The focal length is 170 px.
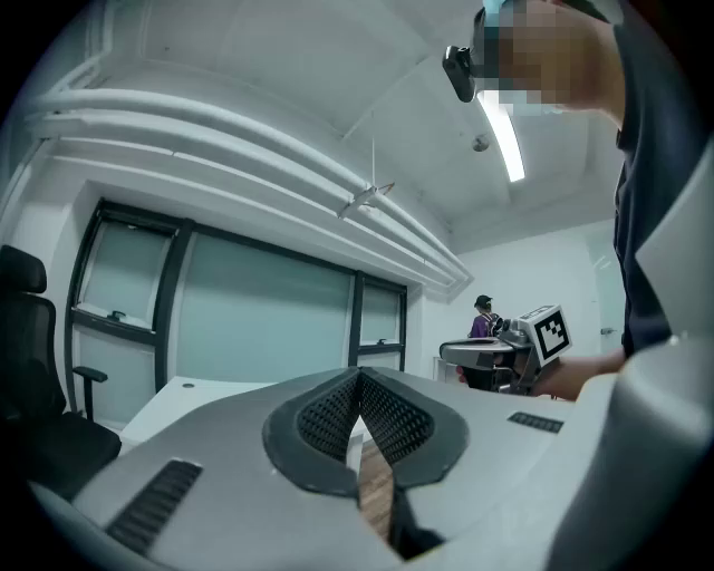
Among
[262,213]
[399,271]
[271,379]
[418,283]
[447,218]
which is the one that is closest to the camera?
[262,213]

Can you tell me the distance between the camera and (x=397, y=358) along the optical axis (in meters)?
2.403

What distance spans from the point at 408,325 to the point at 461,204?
2503mm

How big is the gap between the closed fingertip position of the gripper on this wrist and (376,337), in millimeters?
2200

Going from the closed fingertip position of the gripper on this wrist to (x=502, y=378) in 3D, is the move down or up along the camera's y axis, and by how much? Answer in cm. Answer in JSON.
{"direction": "down", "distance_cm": 9.8}

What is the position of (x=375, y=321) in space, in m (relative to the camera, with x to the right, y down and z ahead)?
(0.221, 0.497, 2.217)

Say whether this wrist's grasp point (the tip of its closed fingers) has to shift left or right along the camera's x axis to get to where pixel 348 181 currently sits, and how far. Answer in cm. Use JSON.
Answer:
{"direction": "left", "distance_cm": 7.3}

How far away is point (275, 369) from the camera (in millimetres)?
1331

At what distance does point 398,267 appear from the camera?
2114 mm

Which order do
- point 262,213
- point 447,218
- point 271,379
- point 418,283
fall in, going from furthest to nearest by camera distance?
point 447,218 → point 418,283 → point 271,379 → point 262,213

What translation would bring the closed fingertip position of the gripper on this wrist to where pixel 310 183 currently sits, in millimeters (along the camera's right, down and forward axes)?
(-329, -730, 889)

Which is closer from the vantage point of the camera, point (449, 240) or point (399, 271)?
point (399, 271)

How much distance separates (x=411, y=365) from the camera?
7.469 feet

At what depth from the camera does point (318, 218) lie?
4.532ft

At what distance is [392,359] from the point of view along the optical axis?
7.624ft

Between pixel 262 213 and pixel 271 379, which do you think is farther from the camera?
pixel 271 379

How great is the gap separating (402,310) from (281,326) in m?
1.759

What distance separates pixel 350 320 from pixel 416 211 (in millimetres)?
1993

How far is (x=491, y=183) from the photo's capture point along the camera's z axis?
6.968 ft

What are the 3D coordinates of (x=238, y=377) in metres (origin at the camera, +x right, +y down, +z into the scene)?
(-1.005, 0.774, 1.120)

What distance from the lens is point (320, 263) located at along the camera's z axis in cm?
173.6

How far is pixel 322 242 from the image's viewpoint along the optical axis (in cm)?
143.3

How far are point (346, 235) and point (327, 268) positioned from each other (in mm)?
416

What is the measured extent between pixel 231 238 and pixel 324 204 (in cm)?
83.9

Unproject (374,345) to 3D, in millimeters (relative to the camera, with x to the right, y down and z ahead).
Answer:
(196, 771, 2067)

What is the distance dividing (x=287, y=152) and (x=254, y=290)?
1.101 metres

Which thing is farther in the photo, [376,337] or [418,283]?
[418,283]
